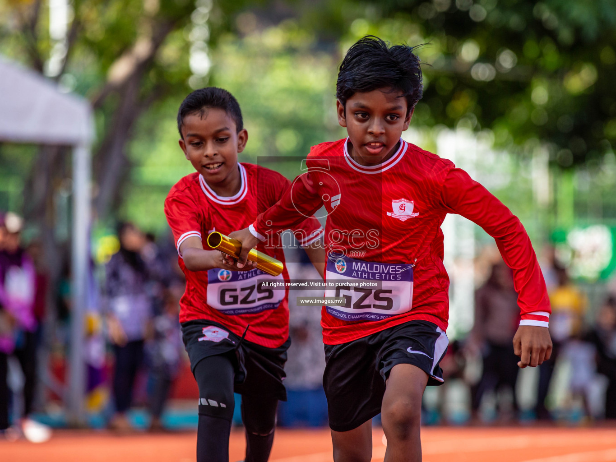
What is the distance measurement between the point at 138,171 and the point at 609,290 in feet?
103

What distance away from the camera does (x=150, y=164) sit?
63164mm

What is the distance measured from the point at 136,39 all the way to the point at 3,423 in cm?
894

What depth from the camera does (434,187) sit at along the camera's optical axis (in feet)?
24.2

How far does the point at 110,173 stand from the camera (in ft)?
85.2

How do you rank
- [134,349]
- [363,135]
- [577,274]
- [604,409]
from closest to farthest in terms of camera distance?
[363,135]
[134,349]
[604,409]
[577,274]

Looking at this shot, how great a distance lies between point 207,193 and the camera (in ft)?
27.2

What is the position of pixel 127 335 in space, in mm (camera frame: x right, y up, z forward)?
(-1859, -1080, 18028)

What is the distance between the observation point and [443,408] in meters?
21.5

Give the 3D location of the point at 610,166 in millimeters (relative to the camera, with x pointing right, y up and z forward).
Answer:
(4653, 997, 26892)

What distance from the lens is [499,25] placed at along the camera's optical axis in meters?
20.6

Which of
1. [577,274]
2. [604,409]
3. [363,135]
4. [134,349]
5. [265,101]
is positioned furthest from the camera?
[265,101]

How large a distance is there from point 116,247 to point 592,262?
495 inches

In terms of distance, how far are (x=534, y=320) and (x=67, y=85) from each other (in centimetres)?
2994

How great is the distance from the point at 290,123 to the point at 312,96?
6.79ft

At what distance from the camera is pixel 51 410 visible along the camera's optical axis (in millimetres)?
21490

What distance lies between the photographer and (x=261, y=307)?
8.36 metres

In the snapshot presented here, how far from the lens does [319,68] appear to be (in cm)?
6719

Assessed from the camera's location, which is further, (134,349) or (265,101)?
(265,101)

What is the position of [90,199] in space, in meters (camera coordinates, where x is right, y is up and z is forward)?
(-3.12, 0.46, 25.13)

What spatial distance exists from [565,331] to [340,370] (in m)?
14.3

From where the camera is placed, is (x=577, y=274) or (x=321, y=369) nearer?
(x=321, y=369)

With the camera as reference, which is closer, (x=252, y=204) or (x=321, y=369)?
(x=252, y=204)
